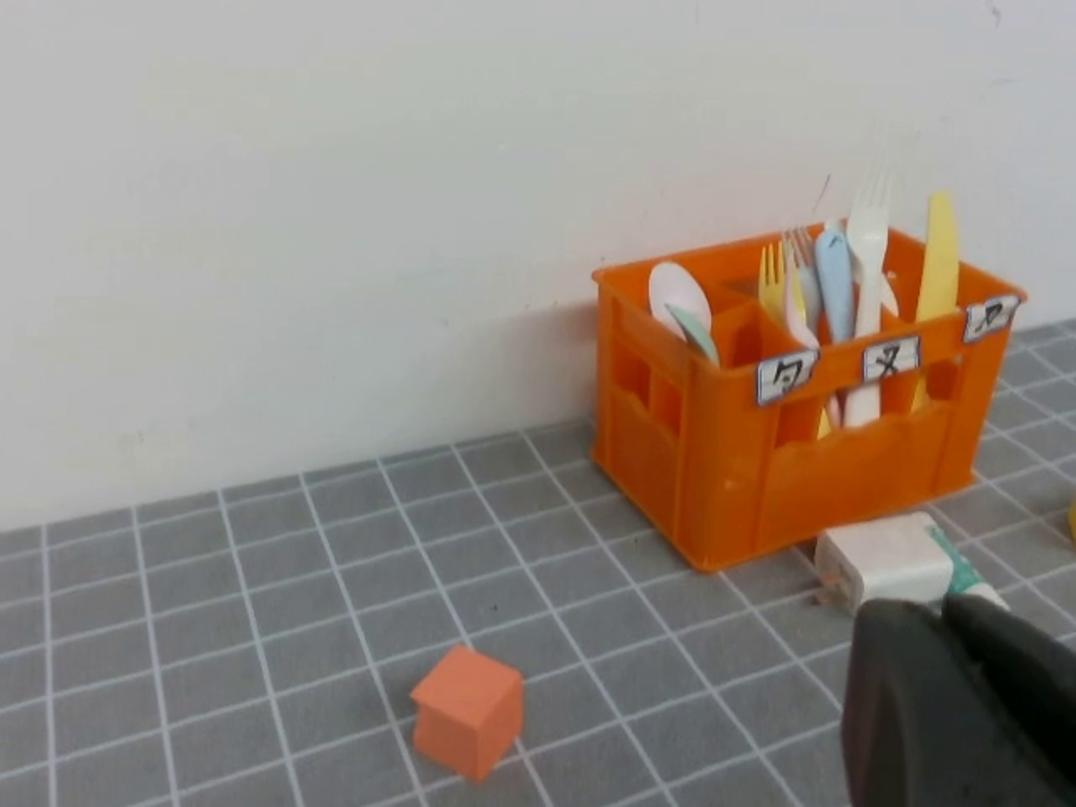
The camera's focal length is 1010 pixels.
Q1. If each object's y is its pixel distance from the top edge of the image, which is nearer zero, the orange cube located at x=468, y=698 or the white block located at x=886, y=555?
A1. the white block

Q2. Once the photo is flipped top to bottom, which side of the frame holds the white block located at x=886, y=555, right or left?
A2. right

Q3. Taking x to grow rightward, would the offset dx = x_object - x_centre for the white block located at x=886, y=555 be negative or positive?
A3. positive

